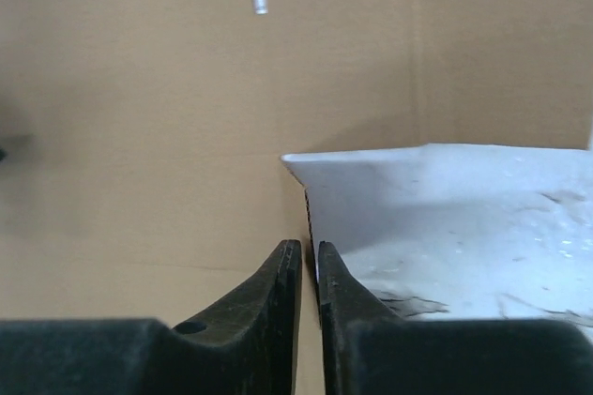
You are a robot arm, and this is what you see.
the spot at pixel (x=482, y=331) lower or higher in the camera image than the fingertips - lower
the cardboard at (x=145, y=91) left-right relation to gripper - left
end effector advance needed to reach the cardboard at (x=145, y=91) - 89 millimeters
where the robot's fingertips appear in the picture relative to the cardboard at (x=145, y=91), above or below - below
